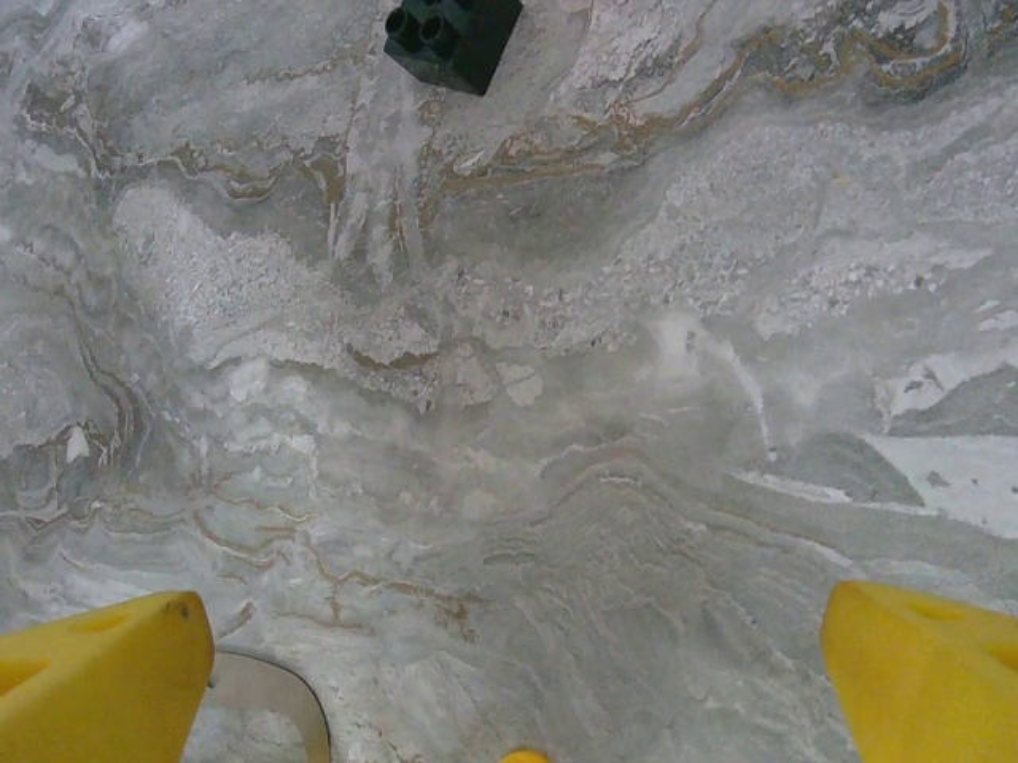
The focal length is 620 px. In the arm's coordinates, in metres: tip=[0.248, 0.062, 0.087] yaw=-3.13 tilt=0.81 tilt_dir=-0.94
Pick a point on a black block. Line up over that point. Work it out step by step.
Black block: pixel (450, 43)
Going straight down, the gripper lands at: (668, 568)
Offset right in the picture ~ -0.048 m
Offset up in the picture ~ 0.155 m
Picture right, in the arm's axes = (cos(yaw), sin(yaw)) = (cos(-3.13), sin(-3.13)) = (-1.000, -0.012)
Picture up, in the arm's axes = (-sin(yaw), cos(yaw)) = (0.012, -1.000)
Move = offset right * picture right + offset up * picture up = -0.048 * (-1.000, -0.012) + 0.155 * (0.012, -1.000) = (0.050, -0.154) m
New position = tip + move = (0.248, 0.062) + (0.050, -0.154) = (0.298, -0.092) m
Length of the move = sqrt(0.050**2 + (-0.154)**2) = 0.162 m
Lined up already (within 0.02 m)? 0.162 >= 0.02, so no
